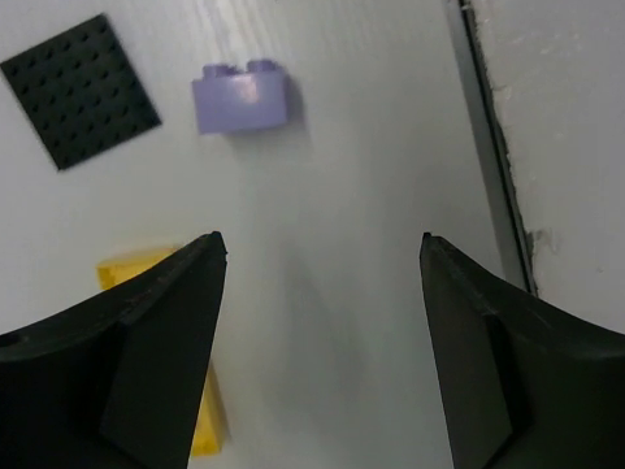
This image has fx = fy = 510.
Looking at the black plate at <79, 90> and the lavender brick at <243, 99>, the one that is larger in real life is the black plate.
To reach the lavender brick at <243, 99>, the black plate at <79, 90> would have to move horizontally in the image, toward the right.
